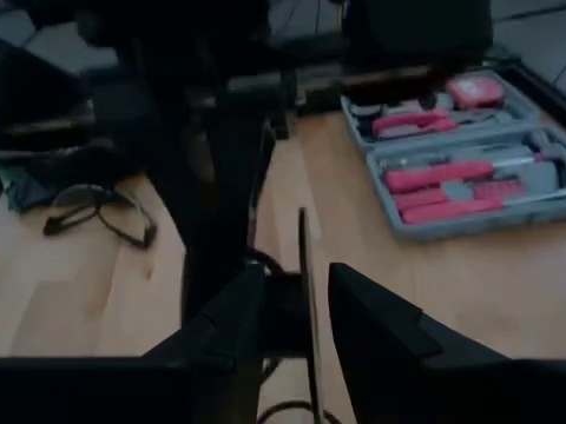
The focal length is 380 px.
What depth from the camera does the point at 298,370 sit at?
294 millimetres

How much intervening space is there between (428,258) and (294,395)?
17.0 cm

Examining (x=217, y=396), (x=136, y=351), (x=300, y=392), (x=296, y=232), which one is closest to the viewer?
(x=217, y=396)

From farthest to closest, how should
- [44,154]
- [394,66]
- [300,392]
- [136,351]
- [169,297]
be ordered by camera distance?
1. [44,154]
2. [169,297]
3. [136,351]
4. [300,392]
5. [394,66]

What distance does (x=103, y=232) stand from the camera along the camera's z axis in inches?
16.90

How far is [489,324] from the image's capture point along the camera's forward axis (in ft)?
0.994

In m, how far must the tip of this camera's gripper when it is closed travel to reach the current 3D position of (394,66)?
0.072

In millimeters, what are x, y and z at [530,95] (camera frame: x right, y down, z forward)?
(304, -143, 490)

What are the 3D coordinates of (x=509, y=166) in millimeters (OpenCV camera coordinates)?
(227, -45, 396)

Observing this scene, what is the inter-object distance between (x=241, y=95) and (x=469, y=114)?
42.3 cm

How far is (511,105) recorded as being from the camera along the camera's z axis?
0.468 meters

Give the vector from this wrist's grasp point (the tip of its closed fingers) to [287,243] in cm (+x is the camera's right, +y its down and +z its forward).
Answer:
(-0.1, 1.2, 27.6)

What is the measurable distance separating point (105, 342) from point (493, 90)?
0.519 m

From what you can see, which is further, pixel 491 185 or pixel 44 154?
pixel 44 154

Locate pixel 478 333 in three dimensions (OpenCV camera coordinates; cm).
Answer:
(14.8, 9.3, 29.9)

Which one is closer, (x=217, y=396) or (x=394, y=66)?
(x=217, y=396)

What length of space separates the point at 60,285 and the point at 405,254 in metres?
0.345

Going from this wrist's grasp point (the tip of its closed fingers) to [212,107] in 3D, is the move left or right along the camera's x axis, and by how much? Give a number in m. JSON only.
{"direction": "left", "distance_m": 0.028}

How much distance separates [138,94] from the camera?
0.413 ft

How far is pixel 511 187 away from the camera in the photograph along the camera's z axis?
0.377 meters

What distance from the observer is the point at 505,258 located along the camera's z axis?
0.343 meters

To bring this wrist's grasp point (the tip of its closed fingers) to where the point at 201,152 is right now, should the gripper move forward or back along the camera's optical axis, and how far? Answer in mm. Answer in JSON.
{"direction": "forward", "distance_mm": 21}

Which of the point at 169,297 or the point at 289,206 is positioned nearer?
the point at 169,297

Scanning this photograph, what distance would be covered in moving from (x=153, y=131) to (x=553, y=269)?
1.132ft

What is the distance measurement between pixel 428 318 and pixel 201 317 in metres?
0.043

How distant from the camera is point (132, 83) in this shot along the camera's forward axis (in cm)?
12.6

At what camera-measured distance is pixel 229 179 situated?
0.433 ft
